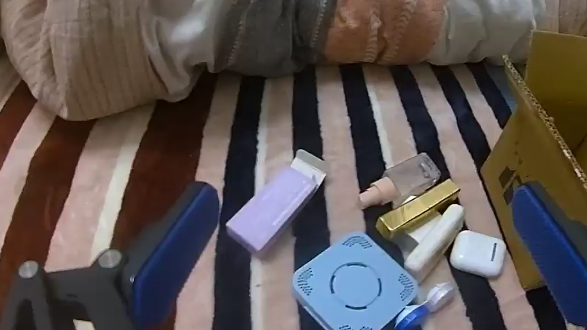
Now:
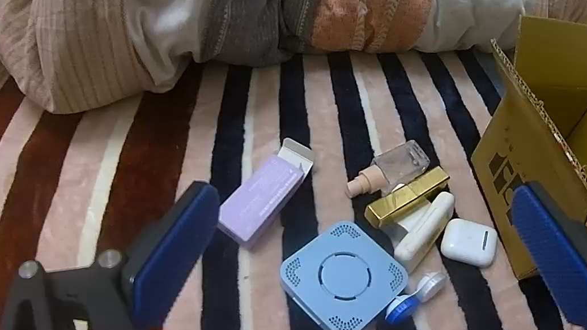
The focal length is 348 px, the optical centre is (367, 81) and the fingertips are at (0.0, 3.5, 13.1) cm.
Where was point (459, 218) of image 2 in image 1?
[468, 230]
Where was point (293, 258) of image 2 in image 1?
[305, 267]
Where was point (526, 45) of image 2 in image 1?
[536, 59]
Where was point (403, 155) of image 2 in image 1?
[414, 167]
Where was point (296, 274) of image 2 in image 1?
[308, 283]
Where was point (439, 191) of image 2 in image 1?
[450, 203]
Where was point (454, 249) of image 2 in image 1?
[463, 260]
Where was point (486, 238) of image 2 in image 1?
[495, 250]
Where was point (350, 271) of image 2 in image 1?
[361, 280]
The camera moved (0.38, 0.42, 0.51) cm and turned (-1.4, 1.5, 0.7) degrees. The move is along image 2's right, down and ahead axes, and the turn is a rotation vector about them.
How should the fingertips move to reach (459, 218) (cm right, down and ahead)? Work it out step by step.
Same point in image 1: (468, 230)
Lens distortion: too large to triangulate
Depth by eye ~ 31.0 cm
Right of the camera ~ 8.9 cm
Down from the camera ~ 13.2 cm
Offset = (right, down, depth) - fingertips = (8.9, 13.2, 31.0) - (0.0, 3.5, 13.1) = (8.9, 9.7, 17.9) cm
Between the fingers? no
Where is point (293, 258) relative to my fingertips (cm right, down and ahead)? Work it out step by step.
Same point in image 1: (305, 267)
Lens distortion: too large to triangulate
Depth by eye ~ 24.3 cm
Right of the camera ~ -5.8 cm
Down from the camera ~ 13.8 cm
Offset = (right, down, depth) - fingertips = (-5.8, 13.8, 24.3) - (0.0, 3.5, 13.1) = (-5.8, 10.3, 11.2) cm
Between the fingers? no
